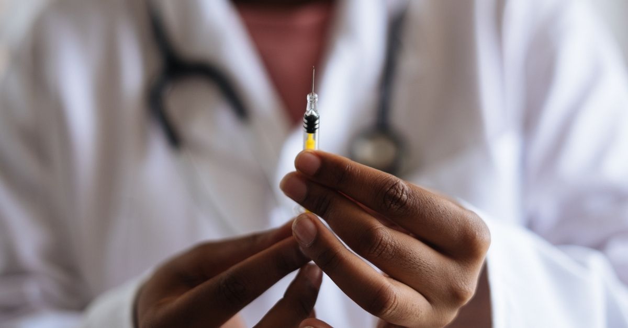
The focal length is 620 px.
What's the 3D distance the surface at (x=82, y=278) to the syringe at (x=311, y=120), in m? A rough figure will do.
0.37 meters.
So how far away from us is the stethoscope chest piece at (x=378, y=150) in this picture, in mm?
508 millimeters.
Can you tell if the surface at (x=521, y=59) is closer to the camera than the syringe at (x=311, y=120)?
No.
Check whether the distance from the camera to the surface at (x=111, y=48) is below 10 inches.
No.
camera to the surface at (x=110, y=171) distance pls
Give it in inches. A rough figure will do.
21 inches.
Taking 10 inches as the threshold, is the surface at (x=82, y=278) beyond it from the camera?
Yes.
